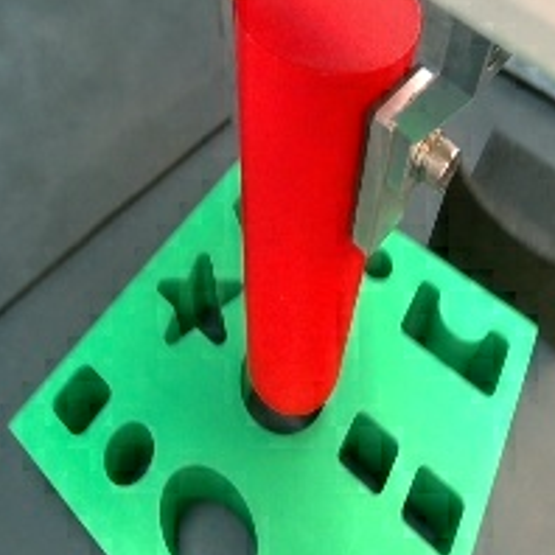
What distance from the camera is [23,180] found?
33.6 centimetres

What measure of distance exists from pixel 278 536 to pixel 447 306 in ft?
0.50

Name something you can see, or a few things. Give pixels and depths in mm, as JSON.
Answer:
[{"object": "board", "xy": [424, 416], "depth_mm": 254}]

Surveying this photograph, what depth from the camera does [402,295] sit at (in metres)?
0.29

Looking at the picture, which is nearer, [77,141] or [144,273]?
[144,273]

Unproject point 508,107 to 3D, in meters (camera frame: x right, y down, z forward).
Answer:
(0.250, -0.138, 0.463)

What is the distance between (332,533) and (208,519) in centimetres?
8.4

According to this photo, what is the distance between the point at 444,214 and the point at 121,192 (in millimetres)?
270

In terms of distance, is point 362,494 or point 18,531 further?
point 18,531

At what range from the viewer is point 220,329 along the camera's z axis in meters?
0.33

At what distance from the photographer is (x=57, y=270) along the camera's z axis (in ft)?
1.17

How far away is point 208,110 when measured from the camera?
42.0 cm

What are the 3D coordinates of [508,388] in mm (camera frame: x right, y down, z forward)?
(139, 50, 262)

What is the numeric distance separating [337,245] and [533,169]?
307mm

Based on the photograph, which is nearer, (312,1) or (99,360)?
(312,1)

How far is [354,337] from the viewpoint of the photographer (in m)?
0.28

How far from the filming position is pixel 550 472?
290mm

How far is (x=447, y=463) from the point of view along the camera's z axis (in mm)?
242
